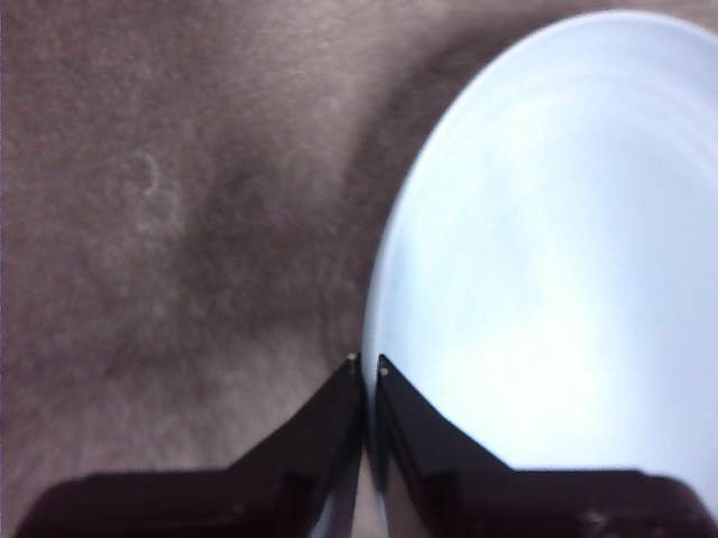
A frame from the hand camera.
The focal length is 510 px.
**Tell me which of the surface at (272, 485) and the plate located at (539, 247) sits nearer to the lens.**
the surface at (272, 485)

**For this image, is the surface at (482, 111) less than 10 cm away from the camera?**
no

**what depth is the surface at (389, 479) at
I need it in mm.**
101 mm

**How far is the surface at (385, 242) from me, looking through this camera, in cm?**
14.7 cm

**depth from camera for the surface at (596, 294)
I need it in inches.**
6.9 in

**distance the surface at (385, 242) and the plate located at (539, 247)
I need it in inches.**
2.2 in

